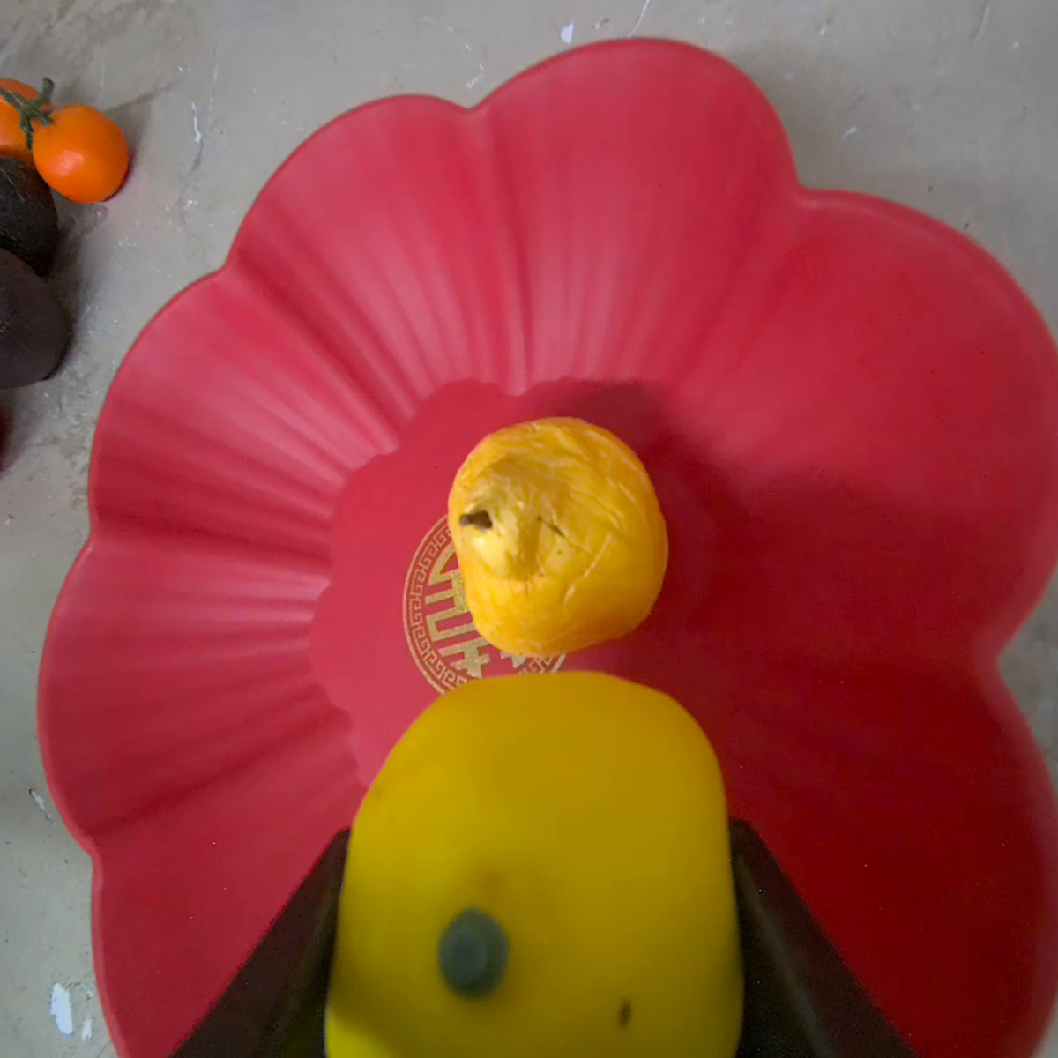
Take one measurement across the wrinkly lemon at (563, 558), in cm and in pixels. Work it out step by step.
Physical size: about 5.0 cm
Edge pixels: (533, 421), (584, 648)
Size in pixels = sqrt((584 - 533)^2 + (648 - 421)^2) = 233 px
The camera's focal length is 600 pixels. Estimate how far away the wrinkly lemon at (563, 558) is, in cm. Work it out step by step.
Depth = focal length * physical size / size in pixels = 600 * 5.0 / 233 = 12.9 cm
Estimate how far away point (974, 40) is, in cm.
15.6
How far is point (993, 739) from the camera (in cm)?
9.1
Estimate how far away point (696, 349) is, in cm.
15.2
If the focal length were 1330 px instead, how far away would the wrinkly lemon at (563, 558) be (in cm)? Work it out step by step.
Depth = focal length * physical size / size in pixels = 1330 * 5.0 / 233 = 28.5 cm
